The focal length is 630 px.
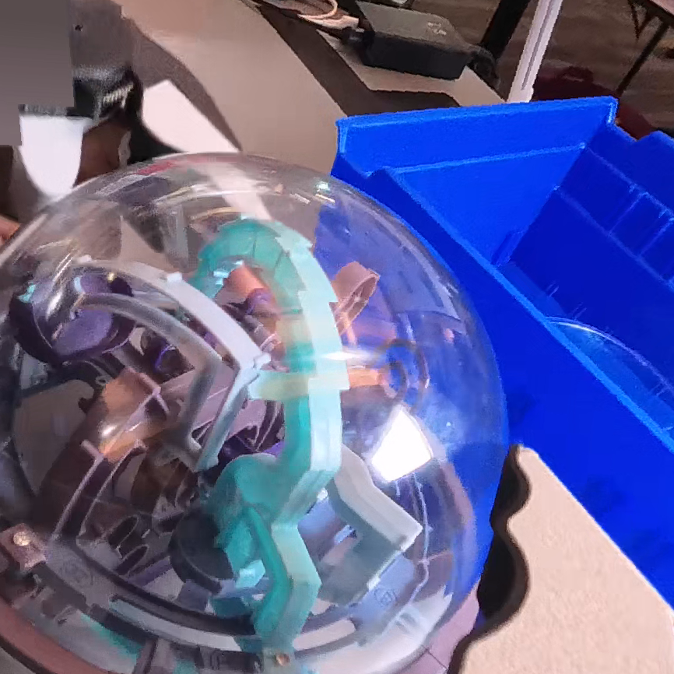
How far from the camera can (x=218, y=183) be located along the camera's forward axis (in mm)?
140

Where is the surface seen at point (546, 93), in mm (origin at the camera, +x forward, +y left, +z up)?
(2266, -590, 687)

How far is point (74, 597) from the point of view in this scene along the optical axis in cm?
10.5

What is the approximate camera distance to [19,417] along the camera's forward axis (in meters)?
0.114

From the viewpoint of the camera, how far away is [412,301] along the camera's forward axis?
0.137 m

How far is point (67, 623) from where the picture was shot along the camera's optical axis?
0.105 m

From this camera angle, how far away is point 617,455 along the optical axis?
23.3 cm

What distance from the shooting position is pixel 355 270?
5.31 inches

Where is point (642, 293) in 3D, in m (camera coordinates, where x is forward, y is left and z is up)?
(0.428, -0.174, 0.018)

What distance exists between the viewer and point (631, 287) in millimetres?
432

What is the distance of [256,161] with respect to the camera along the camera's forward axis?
0.490ft
